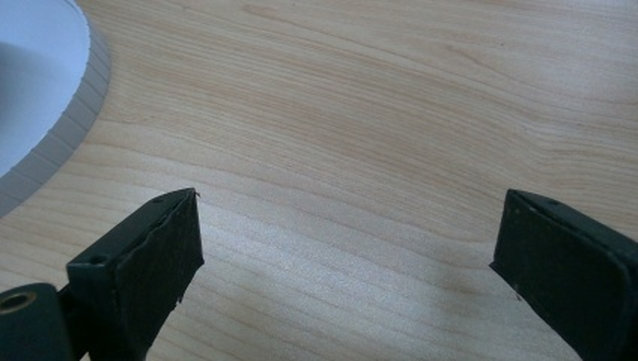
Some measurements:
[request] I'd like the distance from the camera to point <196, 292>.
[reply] 119 mm from the camera.
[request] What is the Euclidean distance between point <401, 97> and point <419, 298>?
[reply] I get 89 mm.
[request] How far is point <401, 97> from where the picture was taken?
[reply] Roughly 152 mm from the viewpoint.
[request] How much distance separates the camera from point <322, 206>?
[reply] Roughly 130 mm.
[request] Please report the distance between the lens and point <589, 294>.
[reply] I'd estimate 64 mm.
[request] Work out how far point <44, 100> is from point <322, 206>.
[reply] They're about 138 mm apart.
